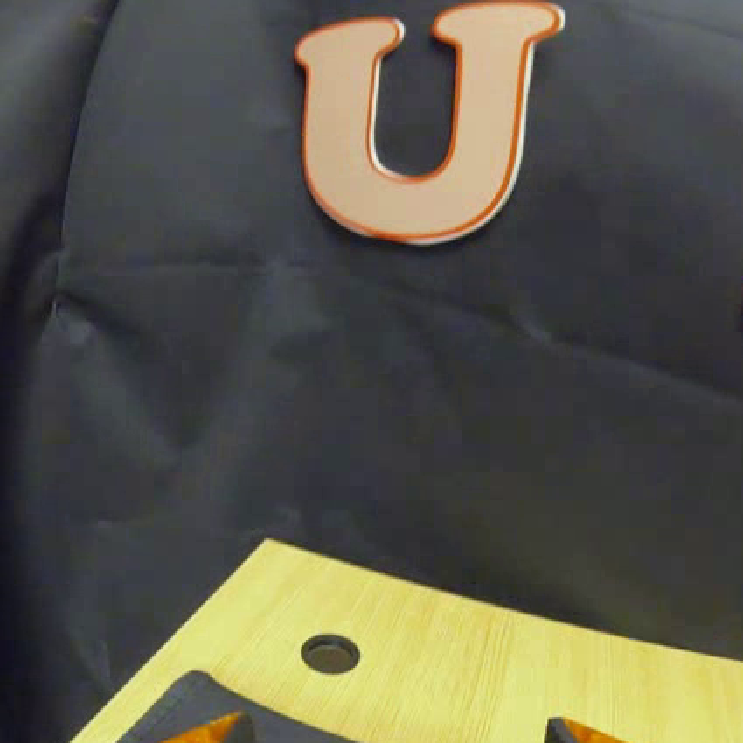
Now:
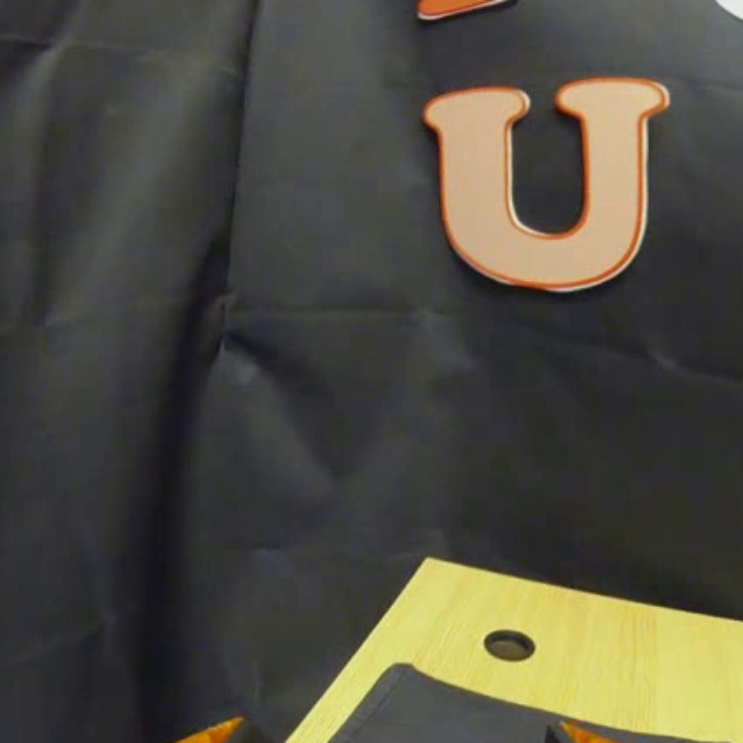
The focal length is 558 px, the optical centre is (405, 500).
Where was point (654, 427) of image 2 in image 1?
[516, 410]
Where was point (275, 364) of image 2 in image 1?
[110, 323]
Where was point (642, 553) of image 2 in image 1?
[501, 552]
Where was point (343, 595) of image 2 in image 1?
[188, 573]
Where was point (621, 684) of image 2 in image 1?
[443, 712]
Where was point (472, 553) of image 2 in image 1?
[328, 534]
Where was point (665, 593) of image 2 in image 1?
[529, 597]
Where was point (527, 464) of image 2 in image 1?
[368, 444]
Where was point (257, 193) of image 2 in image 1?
[105, 139]
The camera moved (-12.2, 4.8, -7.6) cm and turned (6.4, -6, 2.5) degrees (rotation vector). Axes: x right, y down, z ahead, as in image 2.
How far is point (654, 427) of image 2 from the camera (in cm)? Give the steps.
Match in image 1: (516, 410)
Lens distortion: too large to triangulate
Depth by eye: about 55.9 cm
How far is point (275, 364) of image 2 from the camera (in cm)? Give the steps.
Match in image 1: (110, 323)
Lens distortion: too large to triangulate
Depth by eye: about 70.9 cm
